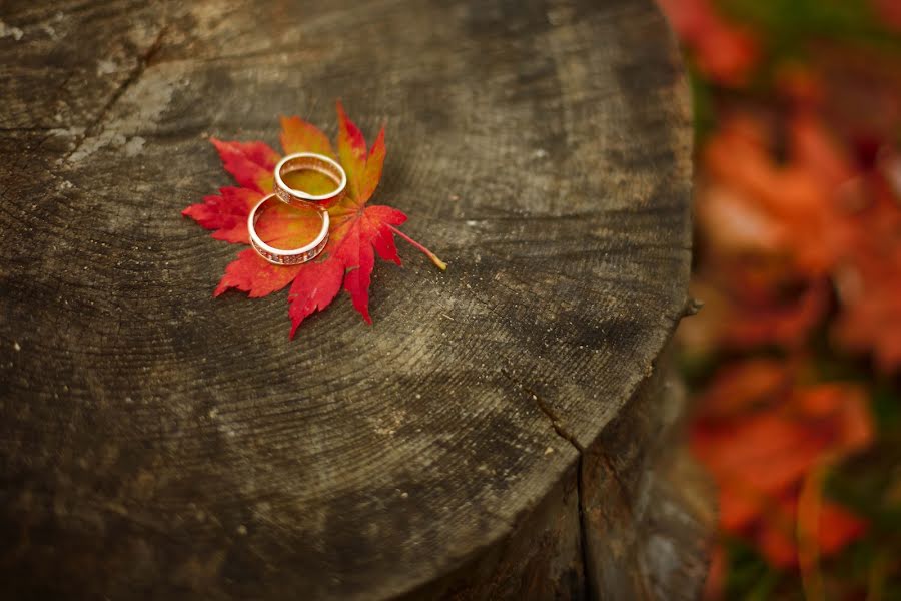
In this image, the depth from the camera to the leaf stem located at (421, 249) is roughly 27.8 cm.
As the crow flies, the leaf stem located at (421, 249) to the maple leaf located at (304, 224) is 3.1 cm.
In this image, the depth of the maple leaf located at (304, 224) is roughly 28.1 cm.
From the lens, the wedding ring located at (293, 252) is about 27.1 cm away.
